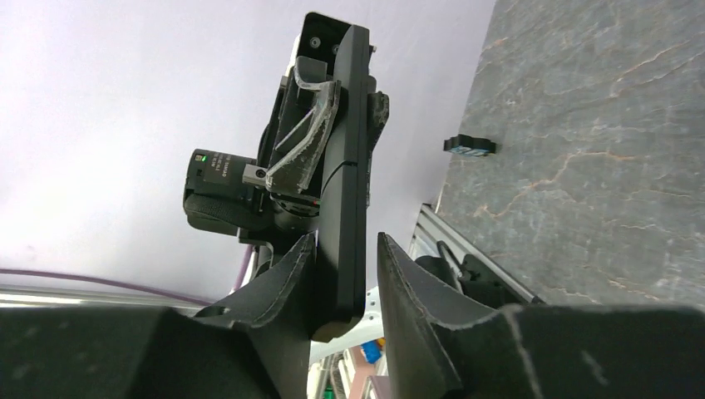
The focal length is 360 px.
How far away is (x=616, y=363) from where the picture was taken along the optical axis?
0.03 m

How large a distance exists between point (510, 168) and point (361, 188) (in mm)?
450

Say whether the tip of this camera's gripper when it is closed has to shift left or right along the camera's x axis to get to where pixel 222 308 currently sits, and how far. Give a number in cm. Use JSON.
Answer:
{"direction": "left", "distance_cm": 2.6}

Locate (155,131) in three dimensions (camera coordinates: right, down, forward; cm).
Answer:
(-34.2, -11.9, 62.5)

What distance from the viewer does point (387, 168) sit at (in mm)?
730

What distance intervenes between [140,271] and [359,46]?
703 millimetres

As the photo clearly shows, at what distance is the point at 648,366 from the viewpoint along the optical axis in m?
0.03

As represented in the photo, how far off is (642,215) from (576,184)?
83 mm

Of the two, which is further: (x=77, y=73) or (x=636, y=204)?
(x=77, y=73)

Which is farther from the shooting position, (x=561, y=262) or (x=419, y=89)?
(x=419, y=89)

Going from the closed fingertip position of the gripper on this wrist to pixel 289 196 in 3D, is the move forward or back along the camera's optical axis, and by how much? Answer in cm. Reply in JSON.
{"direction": "forward", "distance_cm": 6.9}

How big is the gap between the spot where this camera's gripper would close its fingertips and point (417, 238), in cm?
64.0

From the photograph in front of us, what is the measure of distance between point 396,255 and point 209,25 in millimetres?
616

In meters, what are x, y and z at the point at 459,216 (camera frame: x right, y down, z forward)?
(0.190, 0.029, 0.630)

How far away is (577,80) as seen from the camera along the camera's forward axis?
425 mm

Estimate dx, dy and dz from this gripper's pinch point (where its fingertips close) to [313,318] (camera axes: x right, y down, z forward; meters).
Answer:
(-0.011, 0.022, -0.030)

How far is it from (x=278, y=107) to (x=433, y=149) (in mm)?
536

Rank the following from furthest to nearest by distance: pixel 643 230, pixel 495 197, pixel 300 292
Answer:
pixel 495 197 → pixel 643 230 → pixel 300 292

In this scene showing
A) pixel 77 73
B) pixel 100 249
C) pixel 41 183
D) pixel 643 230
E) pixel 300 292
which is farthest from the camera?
pixel 100 249

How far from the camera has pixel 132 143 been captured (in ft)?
2.05

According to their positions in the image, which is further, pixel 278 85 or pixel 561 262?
pixel 278 85

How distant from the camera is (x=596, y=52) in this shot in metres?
0.41

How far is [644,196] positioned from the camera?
33.1 cm

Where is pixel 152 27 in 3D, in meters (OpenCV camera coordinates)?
(-0.320, -0.278, 0.575)

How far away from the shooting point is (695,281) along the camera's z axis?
0.28 metres

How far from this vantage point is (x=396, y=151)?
2.369ft

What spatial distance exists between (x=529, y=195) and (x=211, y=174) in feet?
1.30
